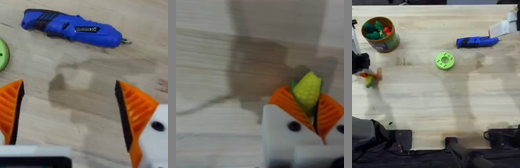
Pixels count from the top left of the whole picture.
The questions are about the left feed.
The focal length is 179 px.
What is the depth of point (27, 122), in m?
0.401
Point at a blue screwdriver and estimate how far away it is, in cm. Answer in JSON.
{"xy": [72, 28], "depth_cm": 34.9}
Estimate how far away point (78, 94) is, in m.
0.397
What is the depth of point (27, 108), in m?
0.399
